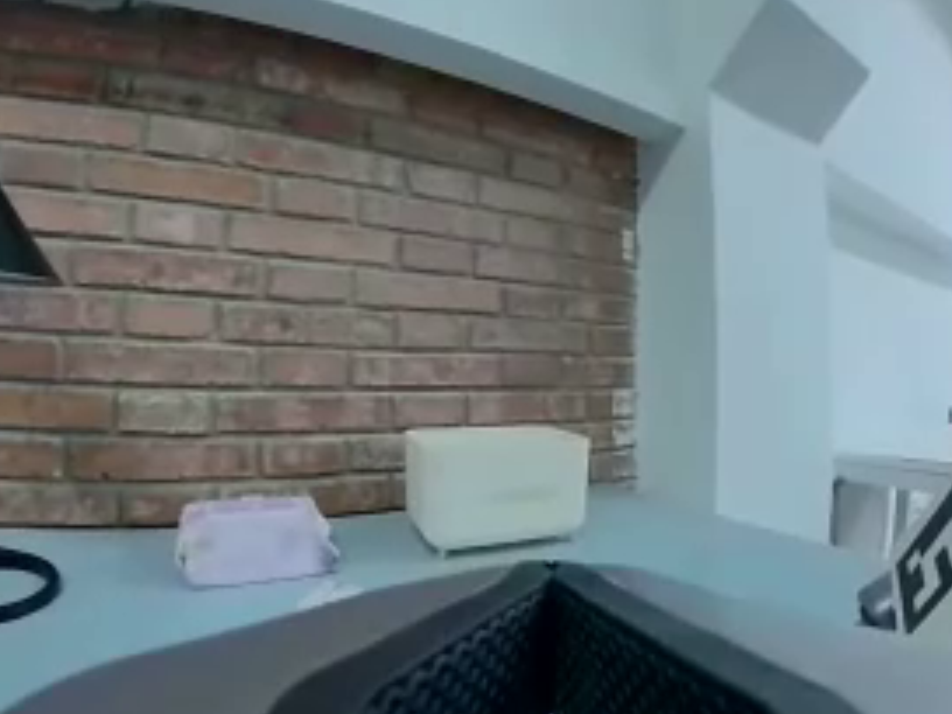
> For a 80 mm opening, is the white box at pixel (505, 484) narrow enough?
no
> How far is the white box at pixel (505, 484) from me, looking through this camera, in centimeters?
57.1 cm
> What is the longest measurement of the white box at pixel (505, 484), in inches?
8.2 in
